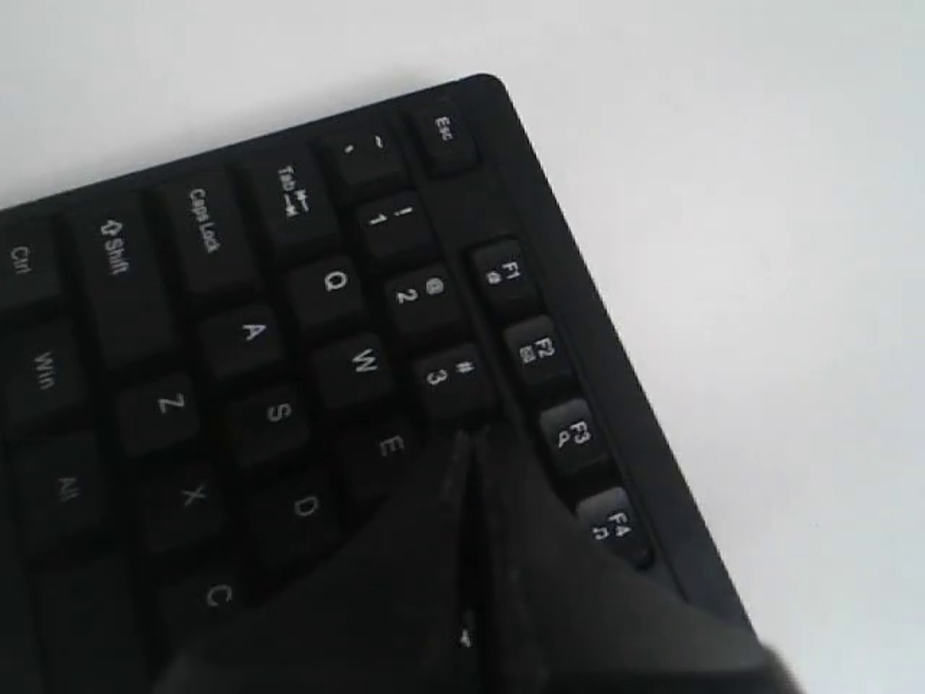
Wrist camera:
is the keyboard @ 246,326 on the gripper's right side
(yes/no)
no
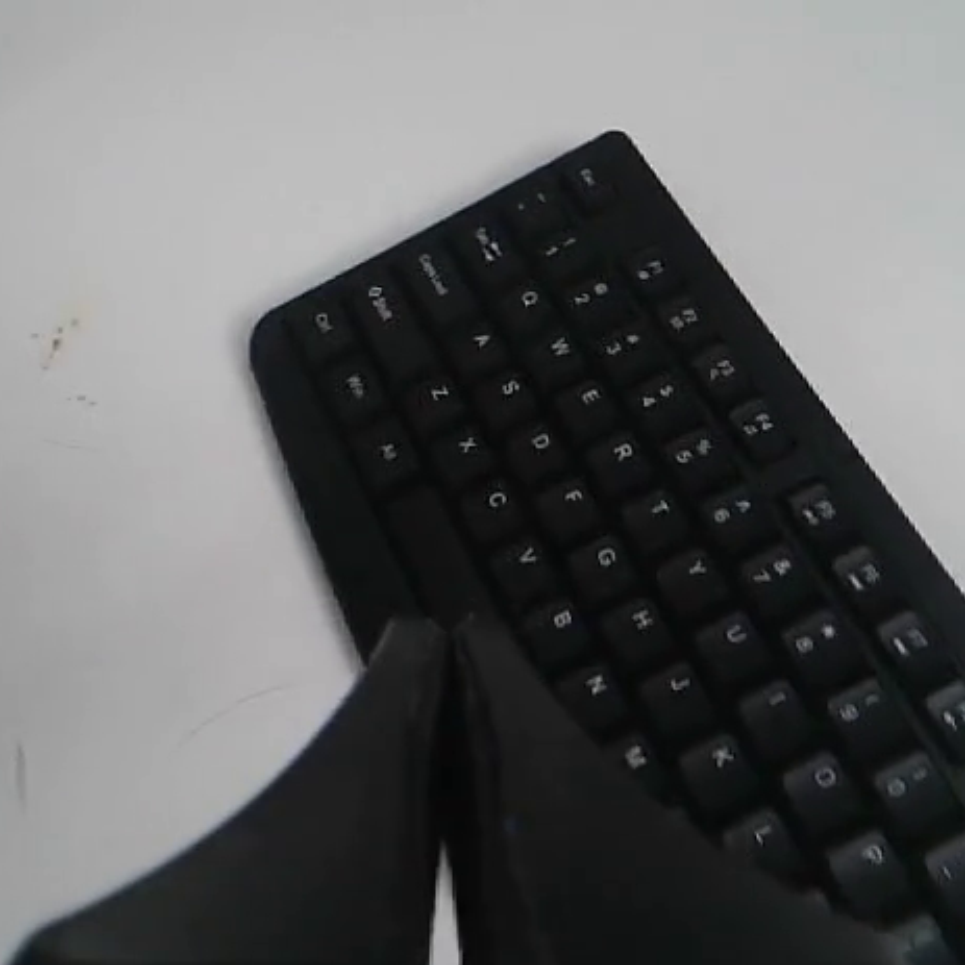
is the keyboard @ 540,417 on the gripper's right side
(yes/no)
yes
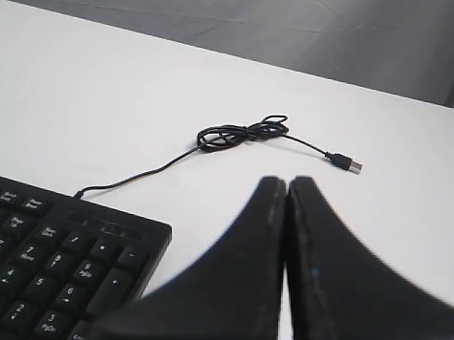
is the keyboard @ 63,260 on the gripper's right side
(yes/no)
no
